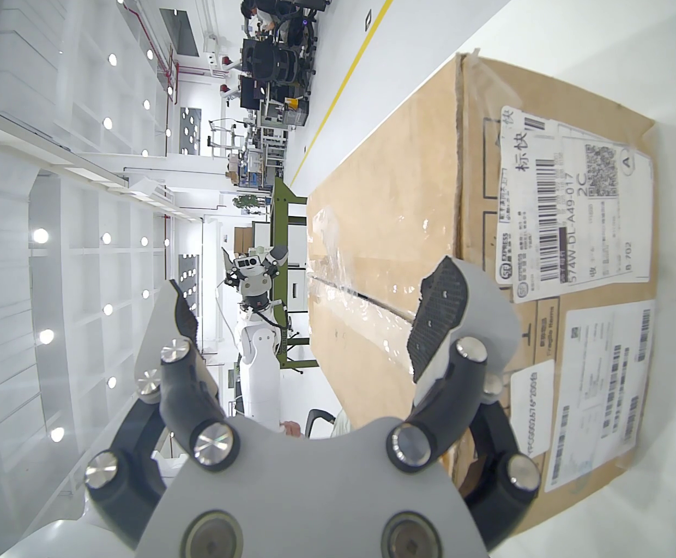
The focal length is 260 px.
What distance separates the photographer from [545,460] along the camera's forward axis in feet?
0.428

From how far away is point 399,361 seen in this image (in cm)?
16.2

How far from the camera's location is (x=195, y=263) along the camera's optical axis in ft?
19.786

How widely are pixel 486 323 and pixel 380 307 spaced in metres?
0.102

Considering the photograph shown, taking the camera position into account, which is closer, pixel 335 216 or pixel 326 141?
pixel 335 216

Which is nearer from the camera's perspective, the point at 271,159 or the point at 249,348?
the point at 249,348

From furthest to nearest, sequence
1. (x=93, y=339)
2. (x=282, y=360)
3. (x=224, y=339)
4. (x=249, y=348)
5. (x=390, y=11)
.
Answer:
(x=224, y=339) → (x=93, y=339) → (x=390, y=11) → (x=282, y=360) → (x=249, y=348)

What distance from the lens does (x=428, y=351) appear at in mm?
82

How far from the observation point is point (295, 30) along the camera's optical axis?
2.892 meters

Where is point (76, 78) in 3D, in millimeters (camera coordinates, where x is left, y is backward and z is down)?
(3955, -3188, -3012)

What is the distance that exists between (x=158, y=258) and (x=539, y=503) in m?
7.374

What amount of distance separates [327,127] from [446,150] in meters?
3.000

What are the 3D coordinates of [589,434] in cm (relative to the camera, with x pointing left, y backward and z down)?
(-14.0, -13.9, 8.7)

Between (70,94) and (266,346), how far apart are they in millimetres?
5246

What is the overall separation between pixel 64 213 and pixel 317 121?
4111 mm

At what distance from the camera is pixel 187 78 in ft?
16.870

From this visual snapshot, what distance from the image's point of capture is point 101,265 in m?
4.323

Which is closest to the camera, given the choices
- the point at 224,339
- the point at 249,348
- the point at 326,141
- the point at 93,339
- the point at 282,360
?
the point at 249,348

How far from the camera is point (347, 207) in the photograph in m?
0.219

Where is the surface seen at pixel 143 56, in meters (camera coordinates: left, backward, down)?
(3.898, -4.396, -4.439)

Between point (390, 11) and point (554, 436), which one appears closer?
point (554, 436)

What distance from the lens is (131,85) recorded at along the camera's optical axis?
429.7 centimetres

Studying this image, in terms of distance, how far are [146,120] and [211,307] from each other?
14.122 feet
